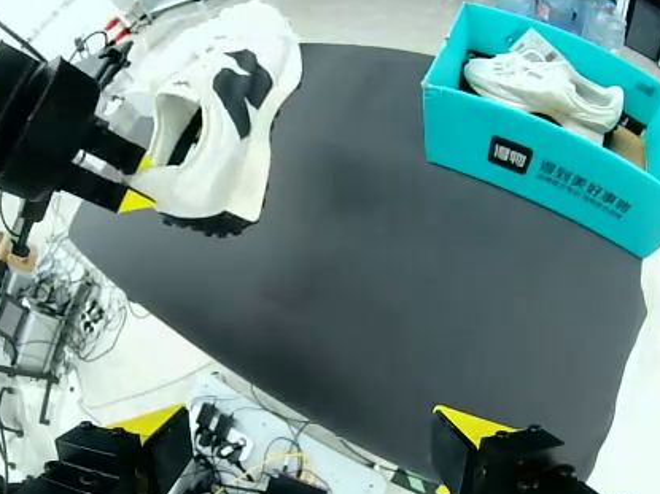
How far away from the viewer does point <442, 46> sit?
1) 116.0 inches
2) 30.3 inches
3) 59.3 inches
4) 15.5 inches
4) 15.5 inches
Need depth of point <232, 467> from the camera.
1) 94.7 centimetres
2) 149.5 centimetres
1) 94.7 centimetres
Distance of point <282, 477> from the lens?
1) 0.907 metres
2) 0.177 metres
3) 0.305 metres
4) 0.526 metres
1) 0.907 metres
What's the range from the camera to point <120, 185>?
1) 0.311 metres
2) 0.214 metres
2) 0.214 metres
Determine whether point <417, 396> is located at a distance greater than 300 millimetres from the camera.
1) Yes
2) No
1) Yes
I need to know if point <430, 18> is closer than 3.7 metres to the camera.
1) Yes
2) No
1) Yes
